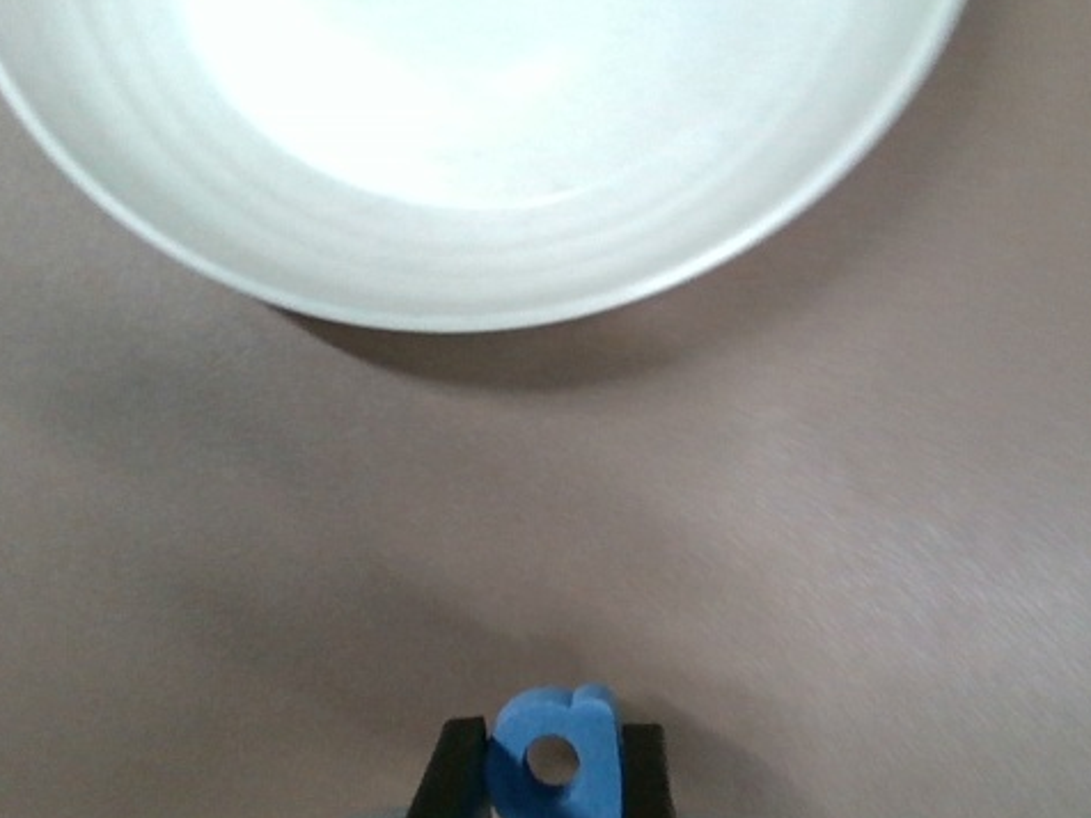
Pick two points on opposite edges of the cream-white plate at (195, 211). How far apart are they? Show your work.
Actual size ≈ 15.9 cm
Edges: (14, 111), (899, 111)
Size in the image = 899 - 14 = 885 px
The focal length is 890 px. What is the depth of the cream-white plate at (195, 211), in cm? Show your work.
Depth = focal length × actual size / size in the image = 890 × 15.9 / 885 = 16.0 cm
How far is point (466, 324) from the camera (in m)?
0.157
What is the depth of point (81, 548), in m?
0.186
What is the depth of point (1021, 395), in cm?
18.1
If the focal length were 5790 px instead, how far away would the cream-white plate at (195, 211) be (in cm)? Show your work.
Depth = focal length × actual size / size in the image = 5790 × 15.9 / 885 = 104.0 cm
